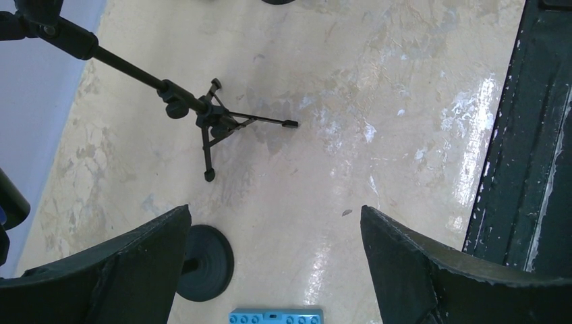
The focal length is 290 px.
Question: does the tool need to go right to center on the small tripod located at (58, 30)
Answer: nope

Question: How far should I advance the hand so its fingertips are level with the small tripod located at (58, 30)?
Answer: roughly 0.112 metres

